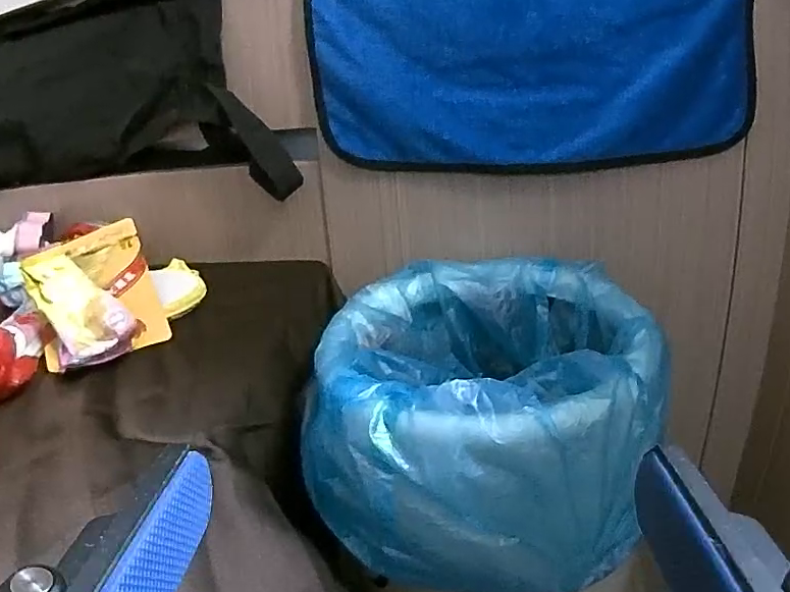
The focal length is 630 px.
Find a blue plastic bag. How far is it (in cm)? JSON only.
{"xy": [485, 411], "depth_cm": 32.6}
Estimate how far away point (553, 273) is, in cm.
49.2
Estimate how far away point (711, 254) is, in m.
0.512
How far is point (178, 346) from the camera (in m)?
0.426
